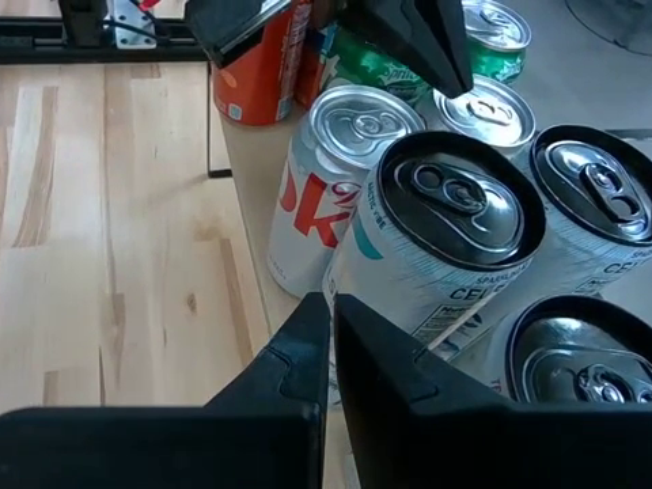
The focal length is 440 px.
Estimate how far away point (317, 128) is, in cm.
19.2
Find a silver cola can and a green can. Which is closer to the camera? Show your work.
Silver cola can: at (359, 117), depth ≈ 20.0 cm
Green can: at (497, 27), depth ≈ 26.1 cm
Comparison: 20.0 < 26.1
Answer: silver cola can
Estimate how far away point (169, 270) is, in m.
0.436
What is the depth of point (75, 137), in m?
0.508
